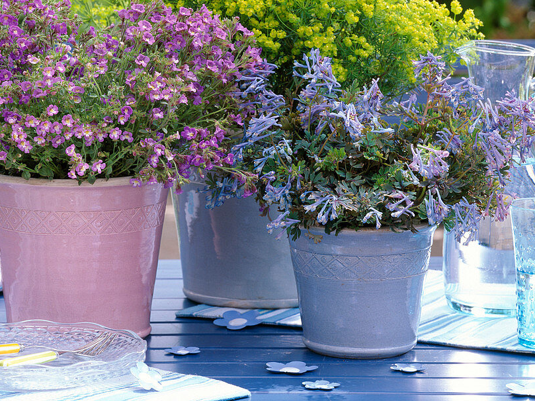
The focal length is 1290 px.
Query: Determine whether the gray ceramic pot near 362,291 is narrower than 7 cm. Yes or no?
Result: no
